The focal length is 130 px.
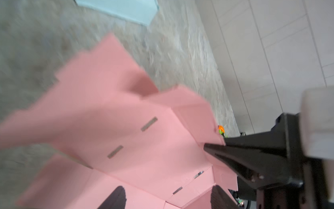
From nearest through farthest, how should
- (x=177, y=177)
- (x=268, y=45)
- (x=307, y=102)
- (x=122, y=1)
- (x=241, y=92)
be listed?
(x=307, y=102)
(x=177, y=177)
(x=122, y=1)
(x=268, y=45)
(x=241, y=92)

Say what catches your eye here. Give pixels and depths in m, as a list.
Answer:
- pink sheet [148, 150]: 0.150 m
- folded light blue box [116, 2]: 0.242 m

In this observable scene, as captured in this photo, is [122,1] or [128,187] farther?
[122,1]

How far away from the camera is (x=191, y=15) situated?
53.6 cm

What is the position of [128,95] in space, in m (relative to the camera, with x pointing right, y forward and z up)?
(-0.032, 0.110, 0.006)

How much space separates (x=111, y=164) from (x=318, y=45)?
2.325 feet

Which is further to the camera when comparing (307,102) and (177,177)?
(177,177)

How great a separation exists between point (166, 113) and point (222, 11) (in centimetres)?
66.6

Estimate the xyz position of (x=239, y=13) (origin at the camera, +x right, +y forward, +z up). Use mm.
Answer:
(299, 584, 350)

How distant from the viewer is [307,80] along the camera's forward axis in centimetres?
50.1

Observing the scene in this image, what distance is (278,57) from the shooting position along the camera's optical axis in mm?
538

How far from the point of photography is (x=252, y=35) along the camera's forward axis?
1.879 feet

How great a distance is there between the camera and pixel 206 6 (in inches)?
25.62

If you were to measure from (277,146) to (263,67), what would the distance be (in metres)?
0.56

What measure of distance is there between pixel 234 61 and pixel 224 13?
193 millimetres

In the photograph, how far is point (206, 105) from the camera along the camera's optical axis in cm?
11.5

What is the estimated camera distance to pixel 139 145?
0.14 meters

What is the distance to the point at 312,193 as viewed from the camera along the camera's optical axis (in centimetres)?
10.2
